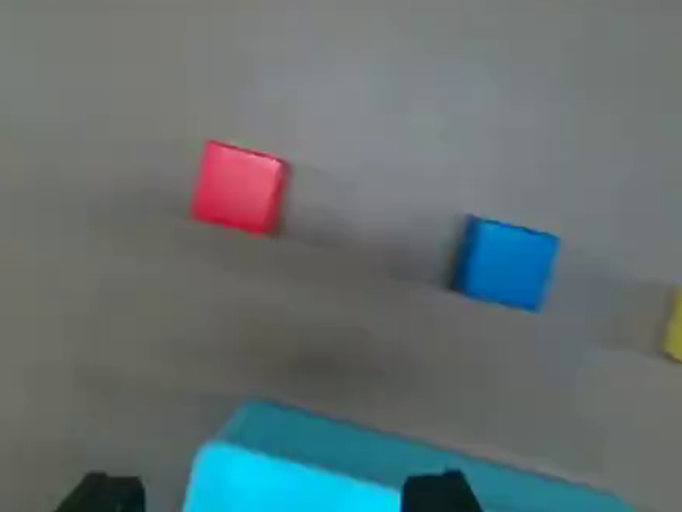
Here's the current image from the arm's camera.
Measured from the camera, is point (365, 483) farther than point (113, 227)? no
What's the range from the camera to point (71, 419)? Point (71, 419) has a depth from the camera of 17.6 in.
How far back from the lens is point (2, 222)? The camera sees point (2, 222) at a depth of 16.8 in.
